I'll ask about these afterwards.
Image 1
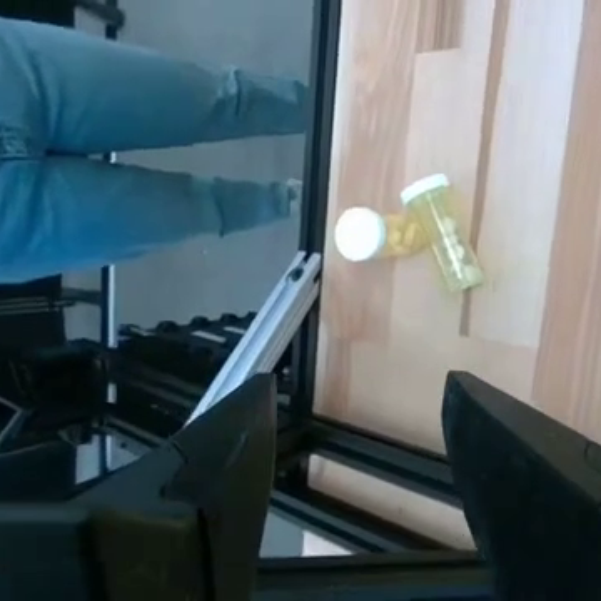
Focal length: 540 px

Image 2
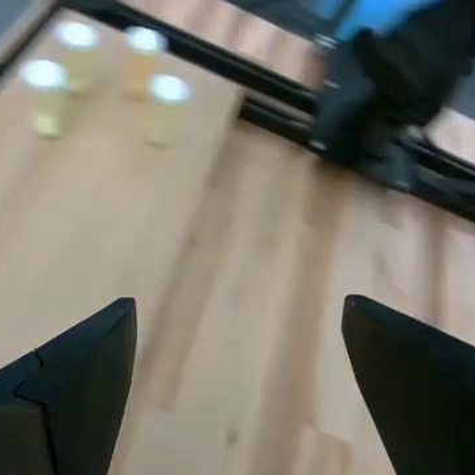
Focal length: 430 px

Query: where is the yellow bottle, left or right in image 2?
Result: Left.
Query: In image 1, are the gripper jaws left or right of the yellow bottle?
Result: Left.
